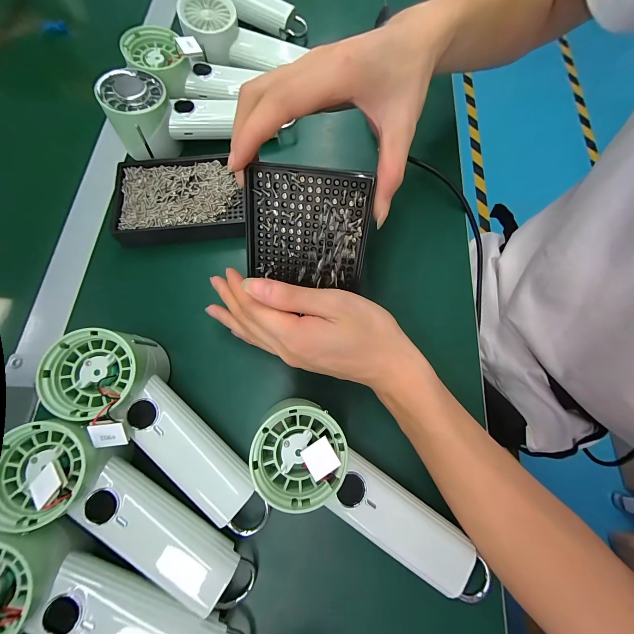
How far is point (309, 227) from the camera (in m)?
0.201
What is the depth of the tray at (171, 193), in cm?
29.1
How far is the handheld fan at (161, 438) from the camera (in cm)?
21.5
